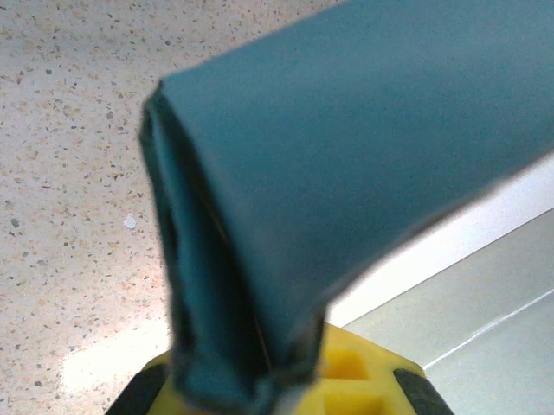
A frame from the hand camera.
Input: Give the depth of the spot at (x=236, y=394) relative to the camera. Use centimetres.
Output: about 5.7 centimetres
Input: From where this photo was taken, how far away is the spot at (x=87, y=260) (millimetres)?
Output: about 219 millimetres
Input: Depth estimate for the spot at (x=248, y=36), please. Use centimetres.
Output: about 25.1 centimetres
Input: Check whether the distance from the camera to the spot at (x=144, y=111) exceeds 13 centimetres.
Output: yep
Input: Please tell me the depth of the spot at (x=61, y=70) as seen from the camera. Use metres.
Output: about 0.200 metres
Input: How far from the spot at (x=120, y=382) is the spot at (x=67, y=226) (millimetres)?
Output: about 119 millimetres
